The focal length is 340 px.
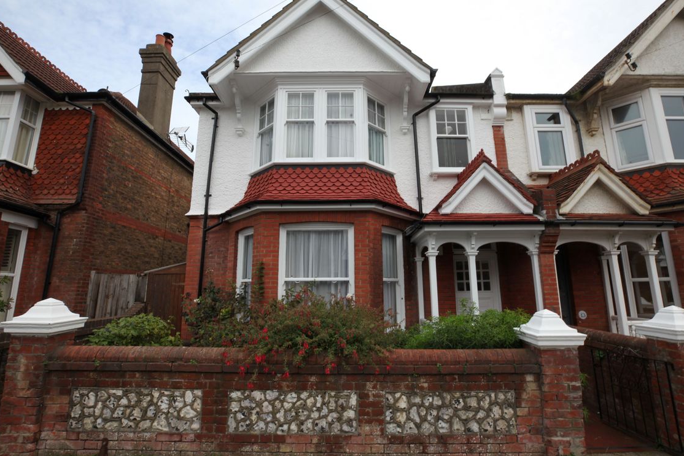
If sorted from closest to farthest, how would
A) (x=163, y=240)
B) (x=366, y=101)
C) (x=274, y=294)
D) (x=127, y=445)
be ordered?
(x=127, y=445) < (x=274, y=294) < (x=366, y=101) < (x=163, y=240)

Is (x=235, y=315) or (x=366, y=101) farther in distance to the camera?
(x=366, y=101)

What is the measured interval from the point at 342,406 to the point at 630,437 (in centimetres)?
385

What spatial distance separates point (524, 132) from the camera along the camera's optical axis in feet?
30.4

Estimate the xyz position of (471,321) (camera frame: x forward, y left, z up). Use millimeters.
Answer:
(4420, -1696, -1229)

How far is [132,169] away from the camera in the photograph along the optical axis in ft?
34.7

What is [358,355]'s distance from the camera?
365 cm

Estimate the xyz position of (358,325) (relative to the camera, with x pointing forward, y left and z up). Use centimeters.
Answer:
(393, -19, -113)

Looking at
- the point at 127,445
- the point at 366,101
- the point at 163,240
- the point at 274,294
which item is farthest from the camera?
the point at 163,240

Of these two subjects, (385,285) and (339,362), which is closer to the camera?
(339,362)

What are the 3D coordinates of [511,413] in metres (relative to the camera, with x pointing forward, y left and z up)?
(3.63, -1.83, -2.00)

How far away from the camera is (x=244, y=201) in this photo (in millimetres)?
7711

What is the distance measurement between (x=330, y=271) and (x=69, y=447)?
15.0 feet

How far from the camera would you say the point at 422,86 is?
8.35 m

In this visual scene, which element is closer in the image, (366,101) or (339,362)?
(339,362)

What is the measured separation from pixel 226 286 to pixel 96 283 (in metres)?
3.90

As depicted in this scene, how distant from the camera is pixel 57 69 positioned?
1093 cm

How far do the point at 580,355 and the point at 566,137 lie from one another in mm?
6347

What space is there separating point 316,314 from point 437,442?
6.14 ft

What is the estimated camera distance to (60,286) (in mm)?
8312

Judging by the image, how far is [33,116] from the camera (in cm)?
909

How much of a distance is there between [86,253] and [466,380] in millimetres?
9367

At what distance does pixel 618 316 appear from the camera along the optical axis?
24.6ft
